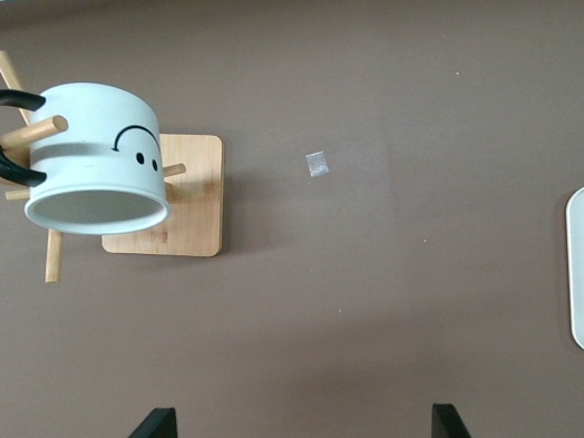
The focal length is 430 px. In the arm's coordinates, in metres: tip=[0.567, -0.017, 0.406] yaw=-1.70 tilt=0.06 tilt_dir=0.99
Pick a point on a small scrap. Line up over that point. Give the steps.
Small scrap: at (318, 164)
Going straight down, the gripper lands at: (344, 279)
Gap right in the image ~ -0.032 m
Gap up in the image ~ 0.152 m
Image right, in the arm's axes = (cos(yaw), sin(yaw)) = (cos(-1.70), sin(-1.70)) = (-0.129, -0.992)
Image up, in the arm's axes = (-sin(yaw), cos(yaw)) = (0.992, -0.129)
Move = gap right * image right + gap up * image up = -0.032 * (-0.129, -0.992) + 0.152 * (0.992, -0.129) = (0.155, 0.012) m
New position = tip + move = (0.567, -0.017) + (0.155, 0.012) = (0.722, -0.005) m
Distance to move = sqrt(0.155**2 + 0.012**2) = 0.155 m
Lined up to begin with (within 0.02 m)? 0.155 >= 0.02, so no
